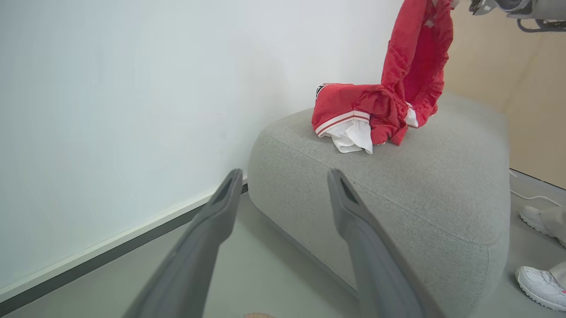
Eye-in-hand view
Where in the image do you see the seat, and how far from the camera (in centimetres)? [420, 186], 37 cm
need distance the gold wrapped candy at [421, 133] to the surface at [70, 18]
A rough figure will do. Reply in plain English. I can't see the gold wrapped candy here.
